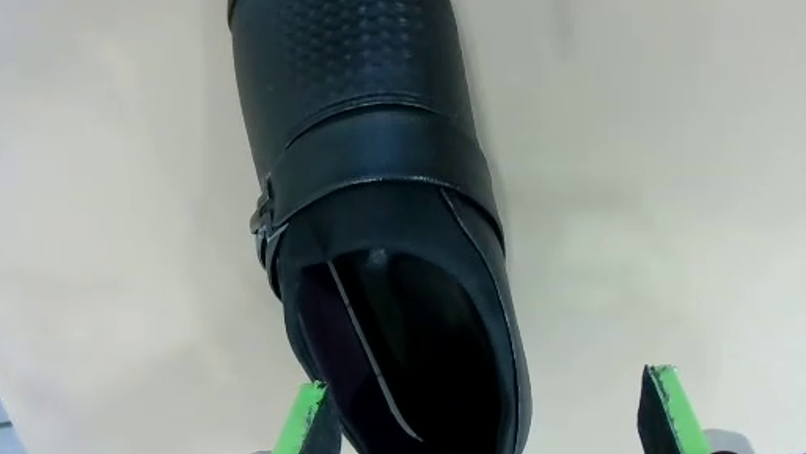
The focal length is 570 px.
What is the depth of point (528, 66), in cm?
22.8
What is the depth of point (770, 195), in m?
0.24
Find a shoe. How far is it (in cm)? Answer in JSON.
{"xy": [374, 189], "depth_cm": 14.4}
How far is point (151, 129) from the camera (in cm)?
24.0
